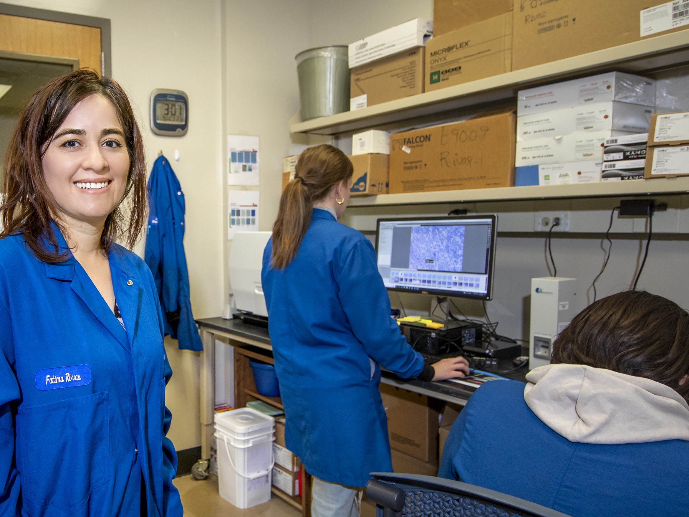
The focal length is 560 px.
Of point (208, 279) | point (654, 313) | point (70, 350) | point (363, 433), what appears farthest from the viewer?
point (208, 279)

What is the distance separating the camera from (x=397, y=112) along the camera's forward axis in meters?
2.59

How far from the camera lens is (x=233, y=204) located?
3.08 m

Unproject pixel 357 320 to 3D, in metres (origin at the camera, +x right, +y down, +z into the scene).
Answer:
(0.03, 0.19, 1.70)

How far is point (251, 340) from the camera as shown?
2515mm

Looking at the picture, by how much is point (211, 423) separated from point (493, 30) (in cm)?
225

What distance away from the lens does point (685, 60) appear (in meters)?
1.91

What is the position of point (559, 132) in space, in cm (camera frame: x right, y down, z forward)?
(71, -42, 199)

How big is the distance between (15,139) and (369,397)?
1.24m

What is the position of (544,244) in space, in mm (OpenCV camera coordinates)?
(785, -54, 2361)

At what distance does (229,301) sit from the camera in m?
2.98

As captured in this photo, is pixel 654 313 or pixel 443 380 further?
pixel 443 380

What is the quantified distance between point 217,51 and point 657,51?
83.4 inches

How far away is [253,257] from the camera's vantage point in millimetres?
2657

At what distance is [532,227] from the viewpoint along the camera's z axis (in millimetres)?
2347

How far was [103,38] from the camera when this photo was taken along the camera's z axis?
8.61 feet

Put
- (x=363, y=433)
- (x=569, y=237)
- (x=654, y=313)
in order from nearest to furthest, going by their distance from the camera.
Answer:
(x=654, y=313) < (x=363, y=433) < (x=569, y=237)

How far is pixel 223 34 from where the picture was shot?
9.85 feet

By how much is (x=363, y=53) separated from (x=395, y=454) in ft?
5.72

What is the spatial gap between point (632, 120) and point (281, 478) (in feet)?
6.63

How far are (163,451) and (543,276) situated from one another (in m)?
1.75

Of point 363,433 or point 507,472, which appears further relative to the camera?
point 363,433
